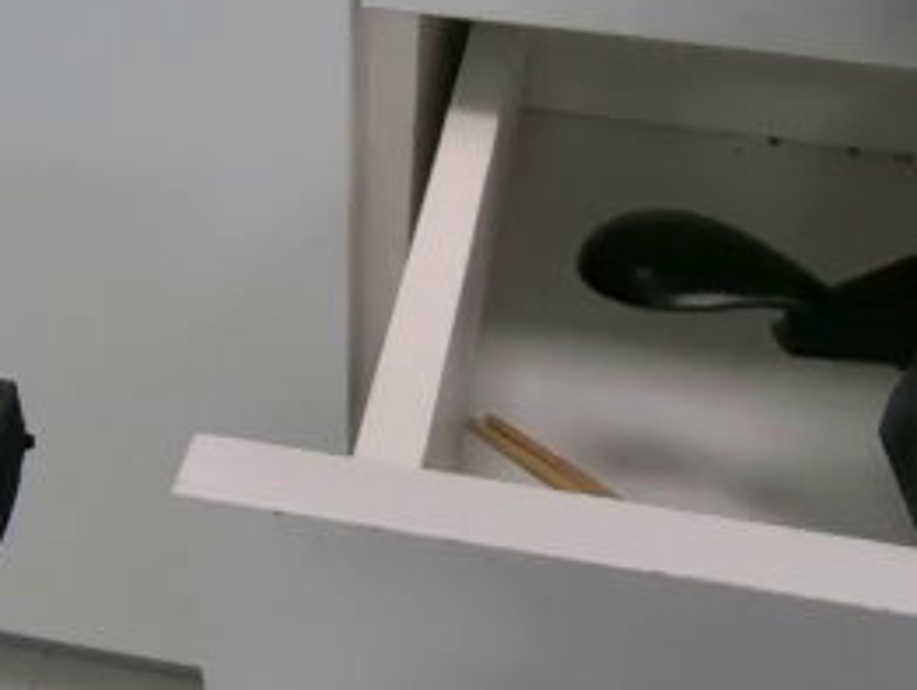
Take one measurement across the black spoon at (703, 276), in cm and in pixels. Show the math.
True size: about 2.8 cm
Edges: (703, 218), (703, 309)
Apparent size = 309 - 218 = 91 px
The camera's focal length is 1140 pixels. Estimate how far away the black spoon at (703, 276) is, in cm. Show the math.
Distance from the camera = focal length * true size / apparent size = 1140 * 2.8 / 91 = 35.1 cm
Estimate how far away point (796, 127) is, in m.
0.573
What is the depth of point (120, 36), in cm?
35.8
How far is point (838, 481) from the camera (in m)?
0.445
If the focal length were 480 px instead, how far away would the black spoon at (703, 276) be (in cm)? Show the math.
Distance from the camera = focal length * true size / apparent size = 480 * 2.8 / 91 = 14.8 cm
